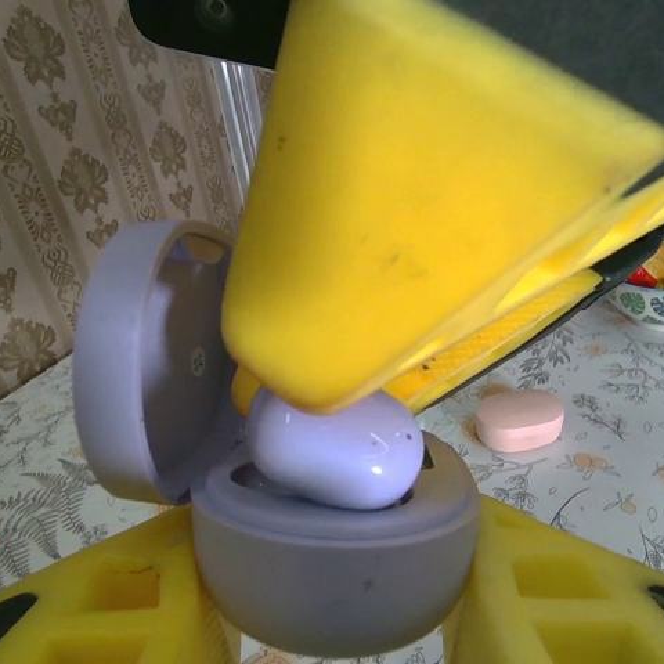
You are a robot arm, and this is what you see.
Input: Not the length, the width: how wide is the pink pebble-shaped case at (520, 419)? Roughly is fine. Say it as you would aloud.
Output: six centimetres
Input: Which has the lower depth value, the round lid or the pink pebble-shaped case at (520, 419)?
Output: the round lid
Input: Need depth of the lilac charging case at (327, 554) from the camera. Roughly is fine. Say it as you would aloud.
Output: six centimetres
